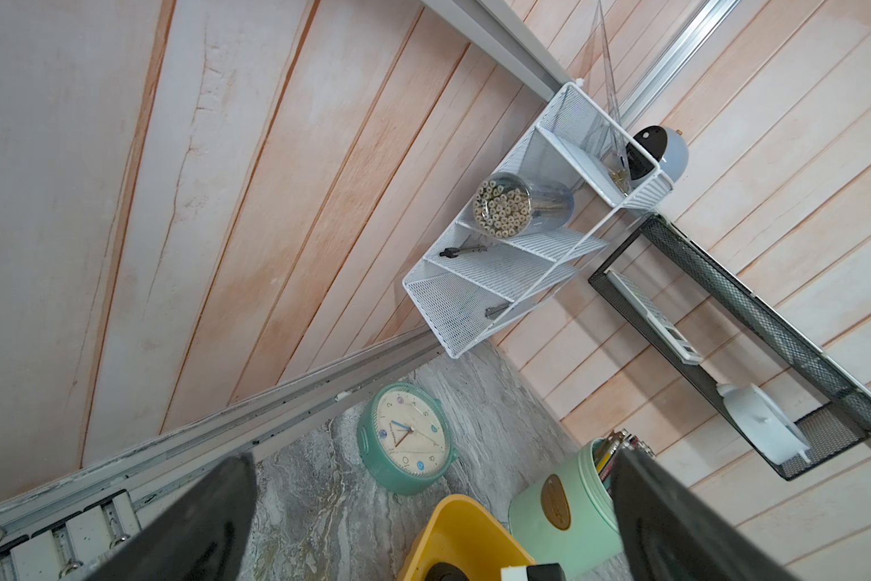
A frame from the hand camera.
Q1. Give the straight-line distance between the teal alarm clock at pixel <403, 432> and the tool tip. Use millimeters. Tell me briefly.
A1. roughly 411 millimeters

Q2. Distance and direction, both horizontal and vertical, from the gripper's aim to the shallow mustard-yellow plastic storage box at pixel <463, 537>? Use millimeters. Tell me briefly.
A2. Roughly 34 millimeters to the right and 373 millimeters down.

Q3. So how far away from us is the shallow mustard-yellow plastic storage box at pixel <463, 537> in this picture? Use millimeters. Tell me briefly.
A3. 425 millimeters or so.

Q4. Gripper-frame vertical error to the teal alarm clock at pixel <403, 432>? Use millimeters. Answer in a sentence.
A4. The gripper's vertical error to the teal alarm clock at pixel <403, 432>, expressed in its own frame, is 314 millimeters down.

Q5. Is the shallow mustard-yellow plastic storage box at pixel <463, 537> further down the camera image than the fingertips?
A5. Yes.

